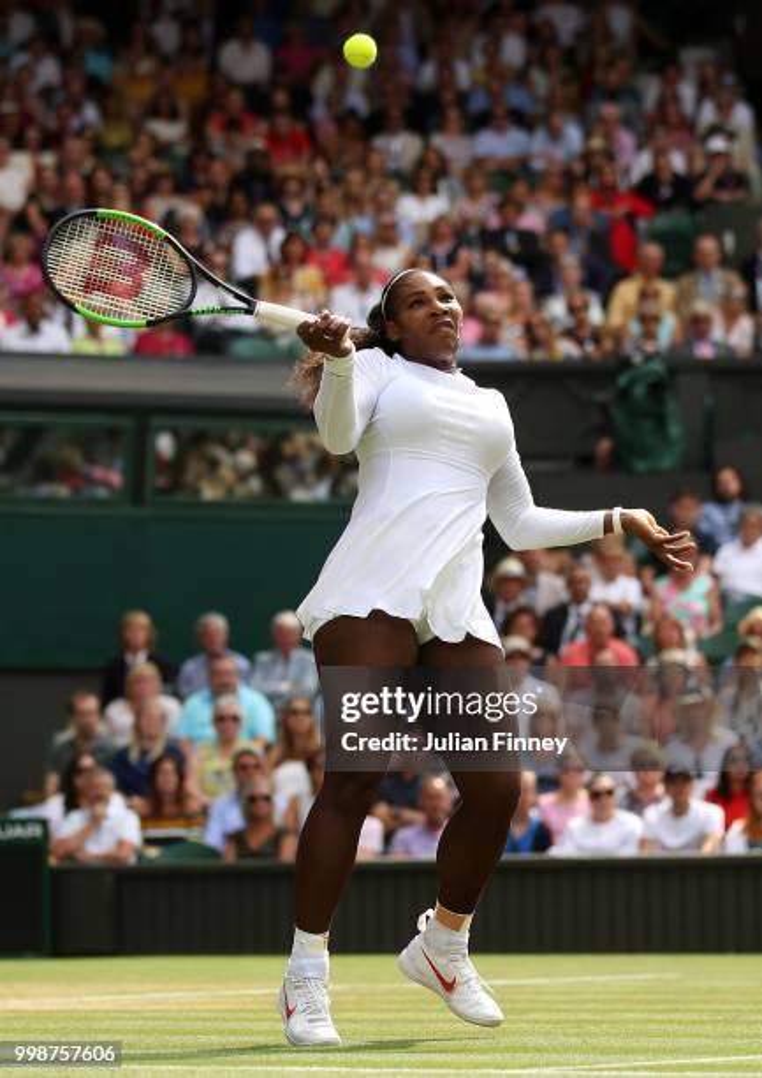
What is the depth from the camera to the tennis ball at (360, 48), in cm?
1110.2
